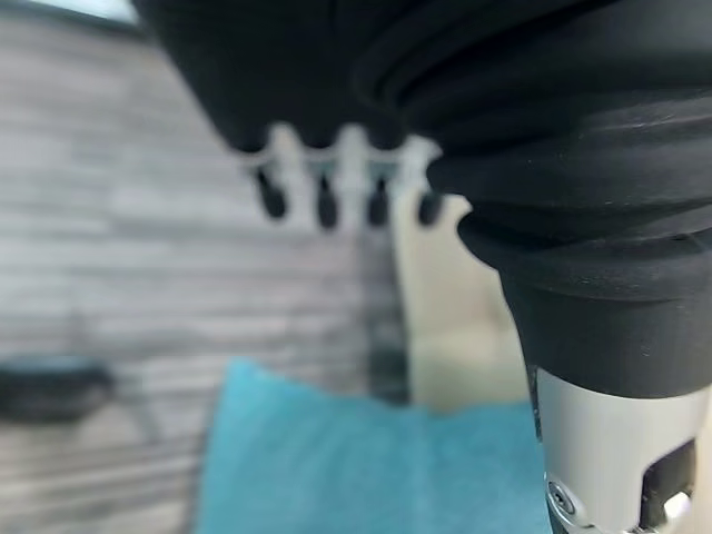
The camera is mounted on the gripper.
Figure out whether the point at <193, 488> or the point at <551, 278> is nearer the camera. The point at <551, 278>
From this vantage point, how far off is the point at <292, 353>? 52.1 cm
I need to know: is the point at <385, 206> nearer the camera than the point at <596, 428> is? No
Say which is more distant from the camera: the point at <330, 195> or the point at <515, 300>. The point at <330, 195>
